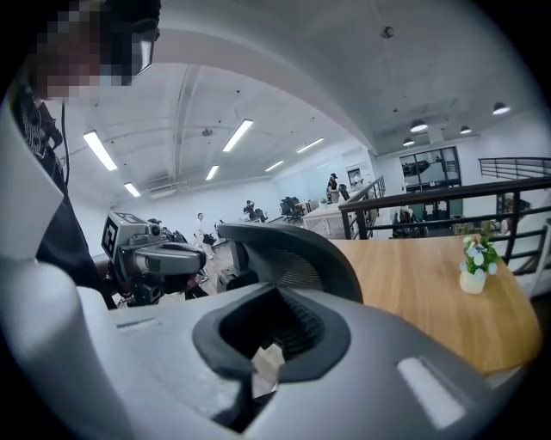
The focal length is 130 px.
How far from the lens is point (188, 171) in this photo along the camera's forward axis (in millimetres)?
4618

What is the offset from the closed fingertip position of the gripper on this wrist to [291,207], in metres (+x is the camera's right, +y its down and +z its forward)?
(0.721, -0.498, 5.465)

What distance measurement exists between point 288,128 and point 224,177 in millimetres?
3326

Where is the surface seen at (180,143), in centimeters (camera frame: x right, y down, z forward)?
(-244.6, -191.6, 265.2)

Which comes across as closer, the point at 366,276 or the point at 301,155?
the point at 366,276

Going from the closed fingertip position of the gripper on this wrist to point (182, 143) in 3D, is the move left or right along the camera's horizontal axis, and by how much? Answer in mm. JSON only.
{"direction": "left", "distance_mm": 2382}

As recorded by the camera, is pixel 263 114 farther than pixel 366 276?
Yes

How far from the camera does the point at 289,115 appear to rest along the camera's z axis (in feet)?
11.146

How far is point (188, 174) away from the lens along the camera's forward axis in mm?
4600

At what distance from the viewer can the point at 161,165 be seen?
3213 millimetres

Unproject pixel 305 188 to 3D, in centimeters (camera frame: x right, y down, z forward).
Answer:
(136.7, -132.1, 570.4)

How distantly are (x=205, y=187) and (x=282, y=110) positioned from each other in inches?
161.69

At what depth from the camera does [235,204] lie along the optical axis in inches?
220.30

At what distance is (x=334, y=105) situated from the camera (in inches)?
47.70

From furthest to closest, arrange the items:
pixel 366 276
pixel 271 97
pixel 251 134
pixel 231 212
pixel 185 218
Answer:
pixel 231 212
pixel 185 218
pixel 251 134
pixel 271 97
pixel 366 276

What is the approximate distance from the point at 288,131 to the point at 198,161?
3608 mm

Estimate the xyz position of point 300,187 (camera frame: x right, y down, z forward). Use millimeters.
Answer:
(1180, -1369, 5755)

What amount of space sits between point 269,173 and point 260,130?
7.971 feet

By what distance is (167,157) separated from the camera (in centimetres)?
302.3

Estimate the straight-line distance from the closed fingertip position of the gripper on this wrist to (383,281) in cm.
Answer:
66.2

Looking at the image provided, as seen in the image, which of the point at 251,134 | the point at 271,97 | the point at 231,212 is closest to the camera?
the point at 271,97

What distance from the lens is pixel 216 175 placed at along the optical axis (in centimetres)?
521.4

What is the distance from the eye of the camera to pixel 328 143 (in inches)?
188.31

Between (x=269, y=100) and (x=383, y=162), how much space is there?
20.095ft

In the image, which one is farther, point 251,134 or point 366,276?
point 251,134

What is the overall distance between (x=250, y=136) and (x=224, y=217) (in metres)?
3.385

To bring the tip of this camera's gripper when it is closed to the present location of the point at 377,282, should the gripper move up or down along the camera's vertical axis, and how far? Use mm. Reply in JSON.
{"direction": "down", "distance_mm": 246}
